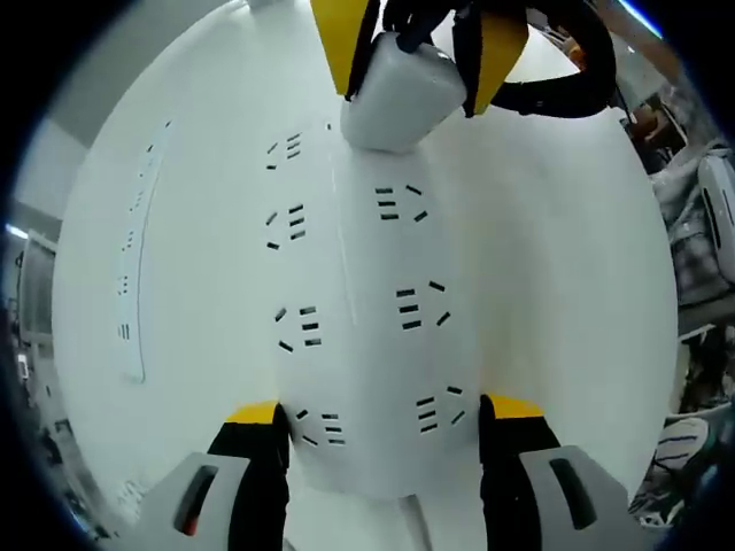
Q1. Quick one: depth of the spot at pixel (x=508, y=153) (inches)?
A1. approx. 5.3 inches

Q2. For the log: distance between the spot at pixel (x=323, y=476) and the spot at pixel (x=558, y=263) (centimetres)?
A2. approx. 18.0 centimetres

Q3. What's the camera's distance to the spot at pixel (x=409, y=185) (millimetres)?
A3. approx. 102 millimetres

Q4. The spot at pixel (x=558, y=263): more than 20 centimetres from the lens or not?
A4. no

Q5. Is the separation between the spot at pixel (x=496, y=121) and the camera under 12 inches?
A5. yes

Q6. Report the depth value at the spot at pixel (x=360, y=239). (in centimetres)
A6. approx. 9.5 centimetres

